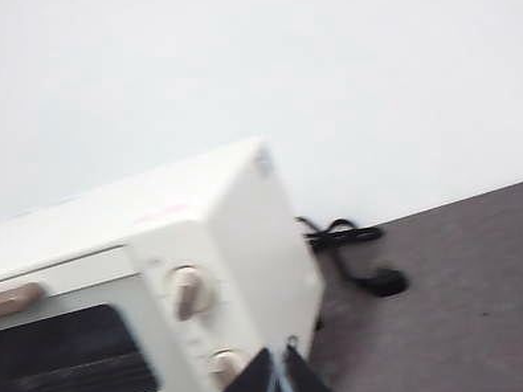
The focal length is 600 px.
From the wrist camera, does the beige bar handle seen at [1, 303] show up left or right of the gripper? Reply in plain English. Left, no doubt.
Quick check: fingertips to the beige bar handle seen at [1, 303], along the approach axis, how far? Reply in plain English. Looks like 275 mm.
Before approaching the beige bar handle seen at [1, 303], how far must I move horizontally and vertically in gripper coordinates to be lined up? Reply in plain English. You'd move 202 mm to the left and 124 mm down.
